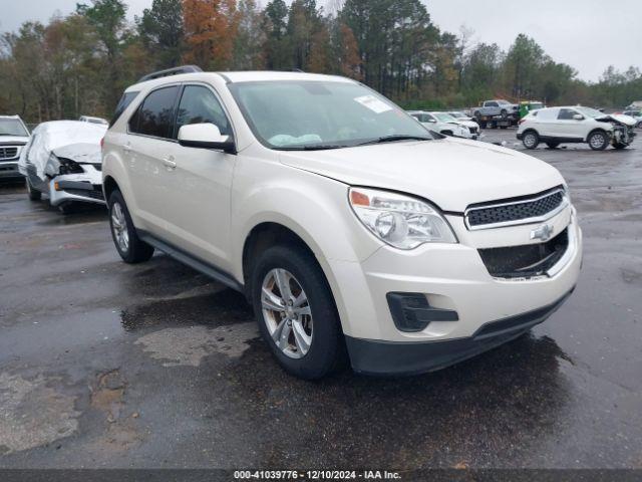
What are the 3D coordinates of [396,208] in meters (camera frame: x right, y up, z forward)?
(0.37, 0.16, 2.71)

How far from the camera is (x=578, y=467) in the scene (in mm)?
2461

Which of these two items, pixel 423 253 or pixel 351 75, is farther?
pixel 351 75

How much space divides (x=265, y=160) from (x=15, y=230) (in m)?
6.51

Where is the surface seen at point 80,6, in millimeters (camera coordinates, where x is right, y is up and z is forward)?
(-26598, 25931, 61812)

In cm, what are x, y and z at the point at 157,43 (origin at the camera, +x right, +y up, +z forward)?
(-1791, 2166, 6134)

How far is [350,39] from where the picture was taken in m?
68.1

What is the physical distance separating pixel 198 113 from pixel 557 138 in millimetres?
20768

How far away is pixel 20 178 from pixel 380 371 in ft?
47.4

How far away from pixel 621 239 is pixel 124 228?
5665 millimetres

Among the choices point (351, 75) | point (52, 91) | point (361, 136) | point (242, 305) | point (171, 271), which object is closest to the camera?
point (361, 136)

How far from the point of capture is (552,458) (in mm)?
2525

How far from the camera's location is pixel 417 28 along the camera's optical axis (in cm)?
7169

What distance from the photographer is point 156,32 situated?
60812 mm

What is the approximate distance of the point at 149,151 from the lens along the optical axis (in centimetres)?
473

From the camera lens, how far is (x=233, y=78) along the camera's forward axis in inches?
161

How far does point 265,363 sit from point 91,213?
23.7 feet

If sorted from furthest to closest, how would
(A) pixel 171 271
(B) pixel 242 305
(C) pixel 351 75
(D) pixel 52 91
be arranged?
1. (C) pixel 351 75
2. (D) pixel 52 91
3. (A) pixel 171 271
4. (B) pixel 242 305

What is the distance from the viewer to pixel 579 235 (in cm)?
345

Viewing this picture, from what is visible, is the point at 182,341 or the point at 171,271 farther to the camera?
the point at 171,271

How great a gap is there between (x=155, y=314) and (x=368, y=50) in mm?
71866

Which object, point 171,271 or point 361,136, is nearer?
point 361,136

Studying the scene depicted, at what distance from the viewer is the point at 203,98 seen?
4203 millimetres
